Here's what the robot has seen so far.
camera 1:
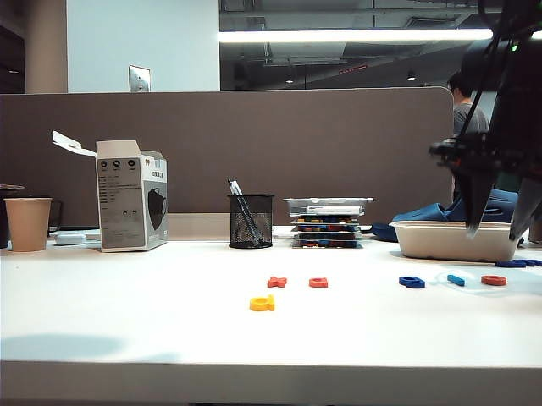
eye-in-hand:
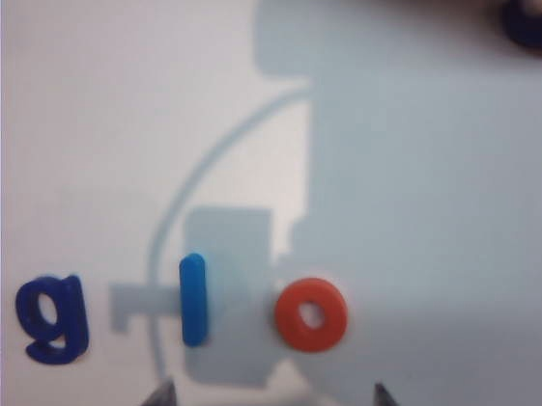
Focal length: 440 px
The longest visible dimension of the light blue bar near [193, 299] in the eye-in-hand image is 3.3 centimeters.
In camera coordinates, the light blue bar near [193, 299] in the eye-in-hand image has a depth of 15.2 centimeters.
